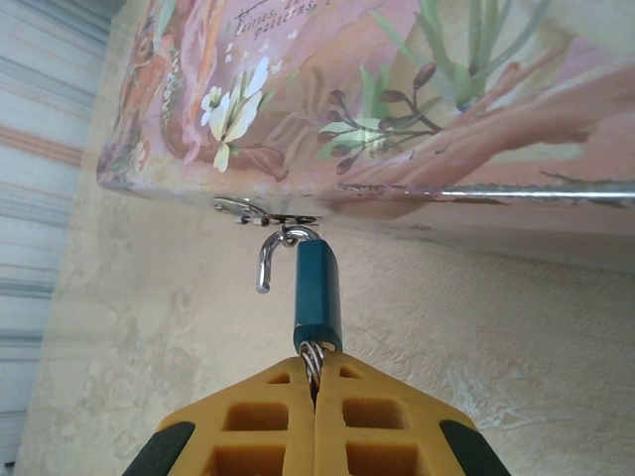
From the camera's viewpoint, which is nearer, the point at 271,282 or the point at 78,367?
the point at 271,282

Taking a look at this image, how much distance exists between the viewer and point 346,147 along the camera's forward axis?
0.078 m

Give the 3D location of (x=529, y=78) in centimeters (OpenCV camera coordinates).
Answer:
(3.0, -2.3, 5.5)

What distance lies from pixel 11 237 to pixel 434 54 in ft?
2.301

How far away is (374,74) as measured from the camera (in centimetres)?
7.7

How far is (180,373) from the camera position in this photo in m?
0.264

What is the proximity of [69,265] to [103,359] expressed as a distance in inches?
8.92

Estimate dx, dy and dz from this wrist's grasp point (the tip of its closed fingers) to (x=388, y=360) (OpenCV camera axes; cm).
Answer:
(2.6, 1.3, 6.0)

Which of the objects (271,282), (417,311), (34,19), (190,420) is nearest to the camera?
(190,420)

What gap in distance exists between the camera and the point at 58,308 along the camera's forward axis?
0.530 m

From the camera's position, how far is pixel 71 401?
41.2cm

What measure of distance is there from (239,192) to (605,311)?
107 millimetres

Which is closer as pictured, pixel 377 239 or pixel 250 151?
pixel 250 151

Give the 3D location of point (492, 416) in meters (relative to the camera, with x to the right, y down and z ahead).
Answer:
(0.056, 0.058, 0.123)

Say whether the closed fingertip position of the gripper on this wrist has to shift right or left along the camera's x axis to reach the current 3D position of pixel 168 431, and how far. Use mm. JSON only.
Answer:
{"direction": "left", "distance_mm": 25}

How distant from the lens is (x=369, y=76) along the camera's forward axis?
7.8cm

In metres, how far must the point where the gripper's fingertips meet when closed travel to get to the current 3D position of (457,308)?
0.067

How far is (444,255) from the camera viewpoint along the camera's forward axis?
0.146 metres

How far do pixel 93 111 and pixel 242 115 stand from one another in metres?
0.617

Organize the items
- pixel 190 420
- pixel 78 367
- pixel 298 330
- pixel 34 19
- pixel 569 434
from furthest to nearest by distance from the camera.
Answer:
1. pixel 34 19
2. pixel 78 367
3. pixel 569 434
4. pixel 298 330
5. pixel 190 420

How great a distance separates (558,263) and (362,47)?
0.089 meters

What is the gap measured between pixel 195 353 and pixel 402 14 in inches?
9.36

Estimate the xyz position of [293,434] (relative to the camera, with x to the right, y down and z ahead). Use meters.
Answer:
(-0.004, 0.031, 0.061)

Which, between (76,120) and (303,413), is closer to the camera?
(303,413)

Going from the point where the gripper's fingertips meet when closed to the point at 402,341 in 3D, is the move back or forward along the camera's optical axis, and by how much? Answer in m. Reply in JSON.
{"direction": "forward", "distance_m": 0.057}

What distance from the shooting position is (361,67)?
0.080 metres

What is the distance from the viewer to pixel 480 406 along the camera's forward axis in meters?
0.126
